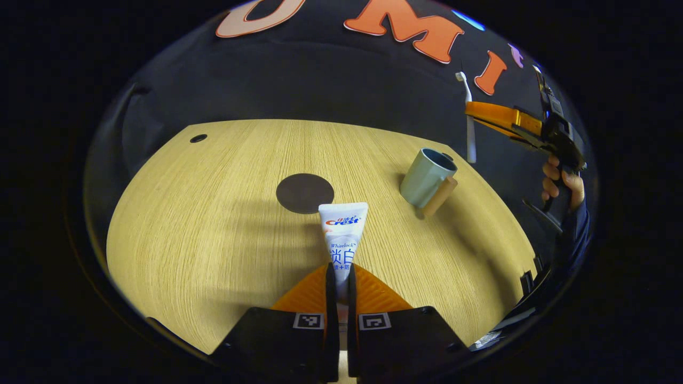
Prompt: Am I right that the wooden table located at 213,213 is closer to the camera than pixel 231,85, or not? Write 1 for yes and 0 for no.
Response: 1

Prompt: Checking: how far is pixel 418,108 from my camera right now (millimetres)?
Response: 551 mm

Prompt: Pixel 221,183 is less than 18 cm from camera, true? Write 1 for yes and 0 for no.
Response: 0

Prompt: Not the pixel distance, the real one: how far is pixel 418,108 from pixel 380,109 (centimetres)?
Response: 16.3 cm

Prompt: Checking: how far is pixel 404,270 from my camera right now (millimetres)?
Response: 254 mm

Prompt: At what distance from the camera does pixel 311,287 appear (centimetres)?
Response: 9.6 cm

